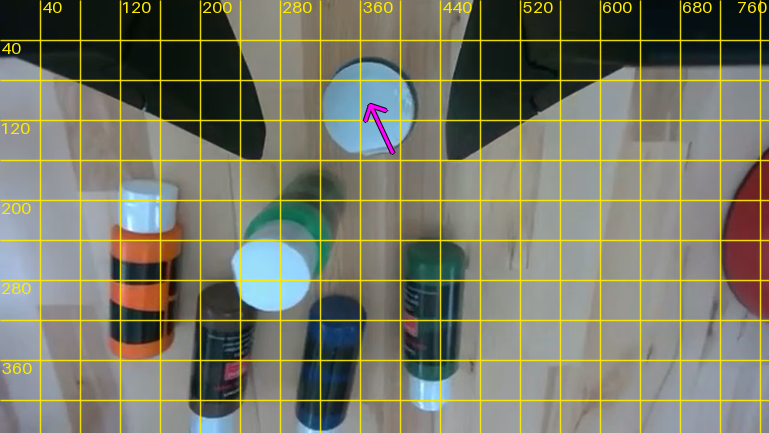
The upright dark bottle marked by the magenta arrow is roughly 2.8 cm across.
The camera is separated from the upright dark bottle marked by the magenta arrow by 11.3 cm.
